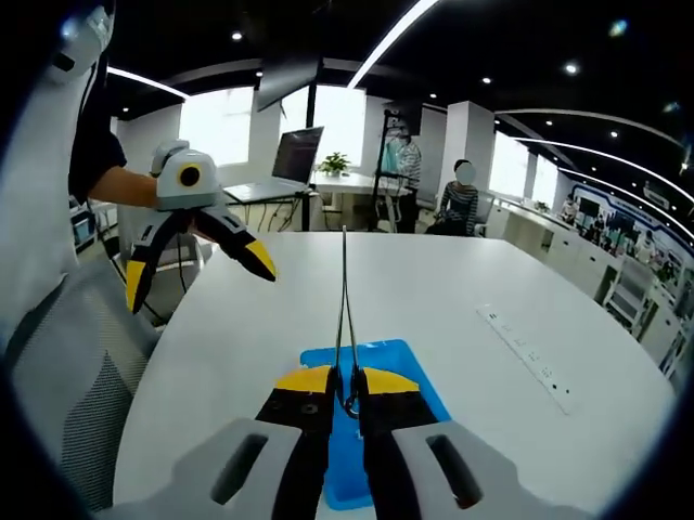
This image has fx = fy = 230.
| point 488,366 depth estimate | 27.3 cm. |
| camera range gap point 478,147 over point 275,77 | 257.0 cm. |
| nearer the camera, point 402,252 or point 161,349 | Point 161,349. |
| less depth (point 434,119 vs point 242,237) | Point 242,237. |
| range point 434,119 to point 478,147 | 118.1 cm. |
| distance from point 488,366 to point 161,349 | 49.0 cm. |
